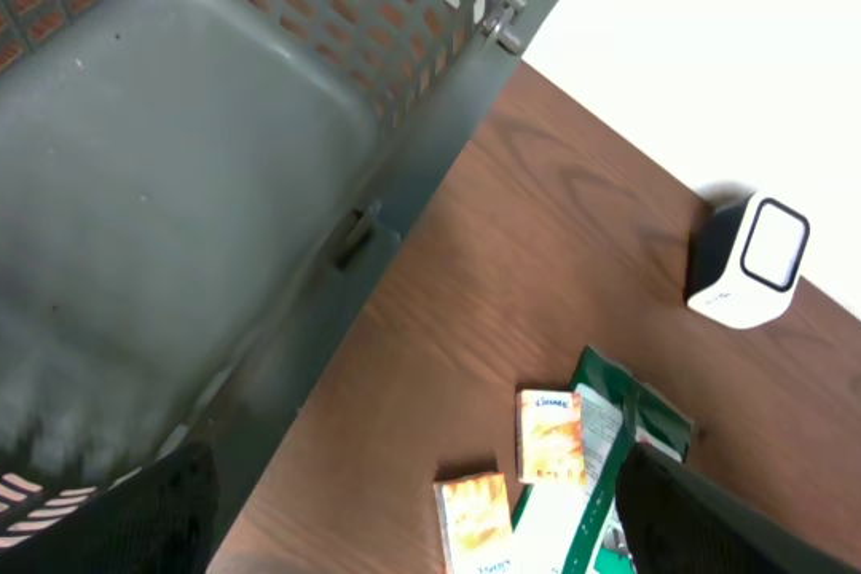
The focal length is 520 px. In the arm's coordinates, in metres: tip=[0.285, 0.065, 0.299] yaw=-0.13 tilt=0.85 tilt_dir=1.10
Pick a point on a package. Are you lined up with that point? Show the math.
Package: at (471, 496)
Spot straight below the gripper: (255, 464)
Error right in the image ~ 0.158 m
Error up in the image ~ -0.022 m
Image right, in the arm's axes = (cos(yaw), sin(yaw)) = (cos(-0.13), sin(-0.13)) = (0.992, -0.130)
Image up, in the arm's axes = (-sin(yaw), cos(yaw)) = (0.130, 0.992)
Move = error right * image right + error up * image up = 0.158 * (0.992, -0.130) + (-0.022) * (0.130, 0.992) = (0.154, -0.042) m
Goal = tip + move = (0.285, 0.065) + (0.154, -0.042) = (0.439, 0.023) m
Distance to move = sqrt(0.154**2 + (-0.042)**2) = 0.160 m
Lined up (within 0.02 m)? 0.160 >= 0.02, so no
